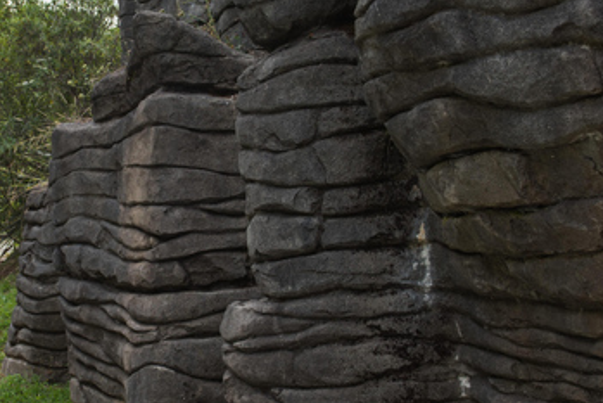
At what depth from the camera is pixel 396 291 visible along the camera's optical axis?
4.84 metres

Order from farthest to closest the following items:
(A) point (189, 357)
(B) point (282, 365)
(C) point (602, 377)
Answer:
(A) point (189, 357), (B) point (282, 365), (C) point (602, 377)

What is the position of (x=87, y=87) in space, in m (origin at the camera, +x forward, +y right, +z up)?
(14.98, -3.28, 1.75)

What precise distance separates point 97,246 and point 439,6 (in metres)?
4.30

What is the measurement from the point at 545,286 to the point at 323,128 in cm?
144

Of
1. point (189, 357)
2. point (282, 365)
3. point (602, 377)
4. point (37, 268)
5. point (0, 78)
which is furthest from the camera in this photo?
point (0, 78)

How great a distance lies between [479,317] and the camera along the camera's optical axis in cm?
462

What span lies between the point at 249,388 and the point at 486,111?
77.0 inches

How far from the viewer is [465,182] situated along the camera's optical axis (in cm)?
424

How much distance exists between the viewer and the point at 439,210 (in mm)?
4535

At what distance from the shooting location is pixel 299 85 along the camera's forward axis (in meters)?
5.10

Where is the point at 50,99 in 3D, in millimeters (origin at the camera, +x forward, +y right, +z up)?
(15171, -3898, 1588)

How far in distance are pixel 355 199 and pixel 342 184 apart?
100mm

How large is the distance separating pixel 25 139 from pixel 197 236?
952cm

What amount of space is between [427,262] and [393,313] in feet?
0.98

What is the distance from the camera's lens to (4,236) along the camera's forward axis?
1570 centimetres

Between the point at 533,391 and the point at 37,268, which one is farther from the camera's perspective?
the point at 37,268

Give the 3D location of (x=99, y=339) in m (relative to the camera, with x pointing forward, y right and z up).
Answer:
(7.63, -1.57, -1.07)

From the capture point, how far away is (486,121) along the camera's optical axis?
13.3 feet

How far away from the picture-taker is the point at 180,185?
6631mm

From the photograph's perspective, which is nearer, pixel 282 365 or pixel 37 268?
pixel 282 365

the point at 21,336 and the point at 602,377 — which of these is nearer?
the point at 602,377

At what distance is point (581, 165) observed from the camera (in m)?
3.81
